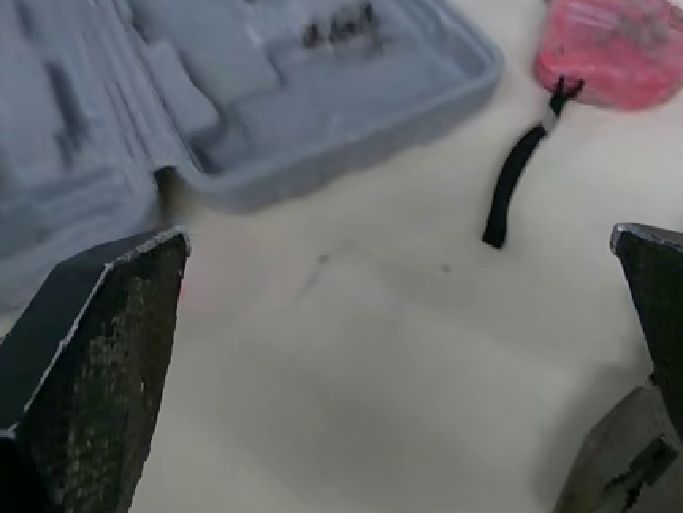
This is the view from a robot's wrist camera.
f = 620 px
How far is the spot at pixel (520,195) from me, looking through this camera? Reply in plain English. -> It's 201 millimetres away.
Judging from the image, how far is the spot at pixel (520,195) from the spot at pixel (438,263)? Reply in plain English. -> Best guess: 39 millimetres.
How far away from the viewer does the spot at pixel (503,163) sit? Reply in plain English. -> Somewhere near 208 millimetres.
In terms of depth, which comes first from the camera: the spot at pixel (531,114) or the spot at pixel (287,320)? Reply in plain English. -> The spot at pixel (287,320) is closer.
